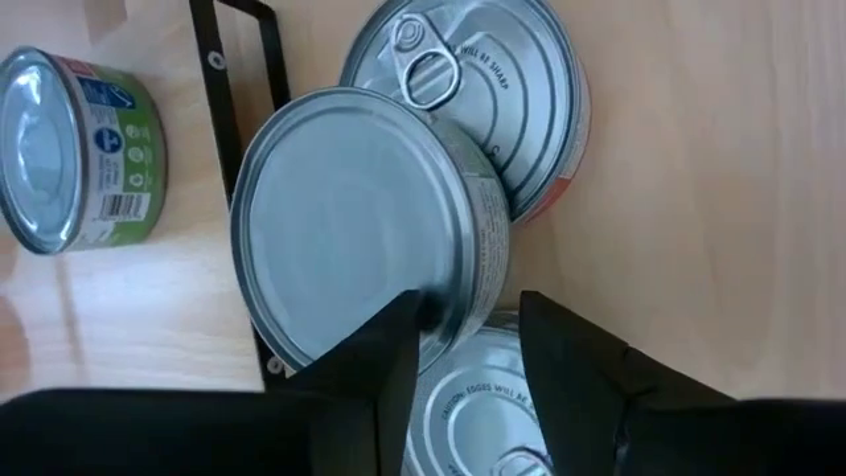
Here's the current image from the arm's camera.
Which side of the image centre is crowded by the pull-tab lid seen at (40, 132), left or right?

Left.

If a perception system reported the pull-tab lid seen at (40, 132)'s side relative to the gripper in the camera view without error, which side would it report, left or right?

Left.

